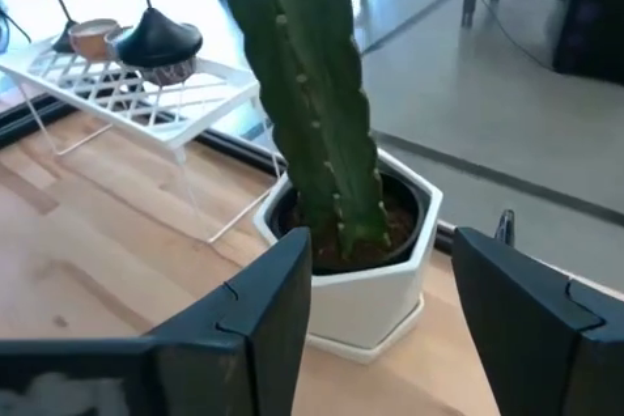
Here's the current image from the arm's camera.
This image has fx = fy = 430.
Is the cactus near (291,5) less than 90 mm from the gripper's fingertips? no
